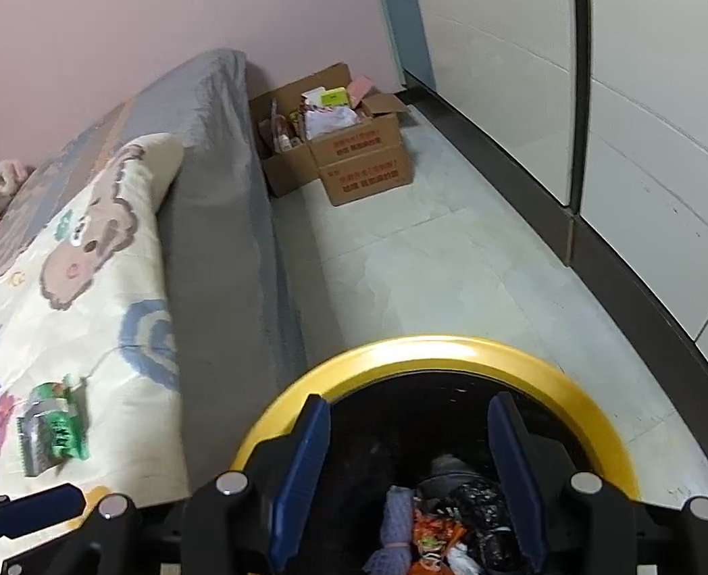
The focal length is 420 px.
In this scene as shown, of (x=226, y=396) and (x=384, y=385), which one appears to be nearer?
(x=384, y=385)

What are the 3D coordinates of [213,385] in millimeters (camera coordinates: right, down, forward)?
(-149, 100, 407)

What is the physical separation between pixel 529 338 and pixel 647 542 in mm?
864

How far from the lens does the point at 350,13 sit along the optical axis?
1.387m

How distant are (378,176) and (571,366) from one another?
0.825m

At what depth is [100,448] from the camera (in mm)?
265

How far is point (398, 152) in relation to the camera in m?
1.242

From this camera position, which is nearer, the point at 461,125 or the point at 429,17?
the point at 429,17

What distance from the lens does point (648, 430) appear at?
628 mm

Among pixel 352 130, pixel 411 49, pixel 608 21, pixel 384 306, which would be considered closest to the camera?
pixel 608 21

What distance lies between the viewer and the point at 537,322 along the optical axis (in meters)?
0.872

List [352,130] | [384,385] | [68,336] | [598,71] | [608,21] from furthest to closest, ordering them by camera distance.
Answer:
1. [352,130]
2. [598,71]
3. [608,21]
4. [68,336]
5. [384,385]

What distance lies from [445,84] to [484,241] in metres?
0.546

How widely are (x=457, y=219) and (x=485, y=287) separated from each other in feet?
0.875

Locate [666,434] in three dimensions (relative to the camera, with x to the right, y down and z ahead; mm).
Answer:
(604, 293, 606)

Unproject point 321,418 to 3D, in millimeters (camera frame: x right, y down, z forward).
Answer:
(-10, 37, 113)

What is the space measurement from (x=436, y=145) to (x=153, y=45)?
118.2 cm

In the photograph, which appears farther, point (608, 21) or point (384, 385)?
point (608, 21)

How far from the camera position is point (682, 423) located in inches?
23.68

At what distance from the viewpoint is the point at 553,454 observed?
0.082 metres

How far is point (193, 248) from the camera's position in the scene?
1.729 ft

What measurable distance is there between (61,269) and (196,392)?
238mm

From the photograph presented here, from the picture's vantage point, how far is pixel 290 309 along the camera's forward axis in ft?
2.507
